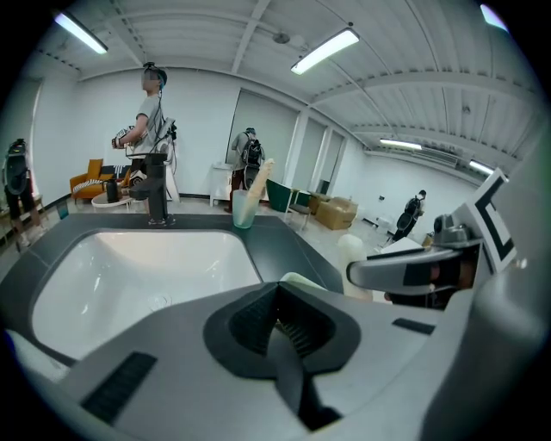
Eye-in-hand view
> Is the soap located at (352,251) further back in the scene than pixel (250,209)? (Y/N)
N.
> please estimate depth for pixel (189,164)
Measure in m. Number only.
2.127
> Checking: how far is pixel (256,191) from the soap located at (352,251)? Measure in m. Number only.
0.266
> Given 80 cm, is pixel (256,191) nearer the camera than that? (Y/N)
Y.
